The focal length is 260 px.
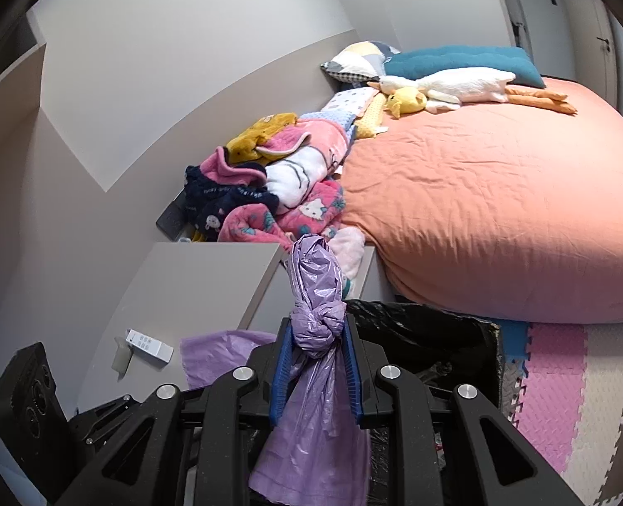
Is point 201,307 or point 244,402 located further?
point 201,307

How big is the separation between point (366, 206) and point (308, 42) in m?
1.260

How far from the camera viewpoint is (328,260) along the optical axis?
5.32 inches

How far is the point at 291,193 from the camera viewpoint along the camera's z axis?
71.3cm

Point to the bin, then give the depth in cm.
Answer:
(426, 335), 31.7 cm

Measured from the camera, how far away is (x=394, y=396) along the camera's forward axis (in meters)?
0.067

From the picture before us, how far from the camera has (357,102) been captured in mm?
1159

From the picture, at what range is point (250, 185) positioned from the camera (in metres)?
0.603

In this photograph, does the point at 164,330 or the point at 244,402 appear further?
the point at 164,330

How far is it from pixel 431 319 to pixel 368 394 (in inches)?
10.88

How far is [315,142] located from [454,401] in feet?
2.819

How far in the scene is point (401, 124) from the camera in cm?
102.4

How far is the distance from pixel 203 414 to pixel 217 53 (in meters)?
1.125

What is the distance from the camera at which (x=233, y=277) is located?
0.380 meters

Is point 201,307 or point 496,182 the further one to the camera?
point 496,182

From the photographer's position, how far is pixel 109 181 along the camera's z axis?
0.513 m

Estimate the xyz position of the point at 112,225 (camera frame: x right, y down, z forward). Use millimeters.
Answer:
(-542, -80, 537)

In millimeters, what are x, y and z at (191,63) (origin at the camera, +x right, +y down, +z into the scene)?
(-435, -679, 650)

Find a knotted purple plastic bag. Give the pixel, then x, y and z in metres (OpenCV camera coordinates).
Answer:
[314, 326], at (0.001, 0.034, 0.116)

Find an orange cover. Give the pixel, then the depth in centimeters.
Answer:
(505,188), 58.3 centimeters
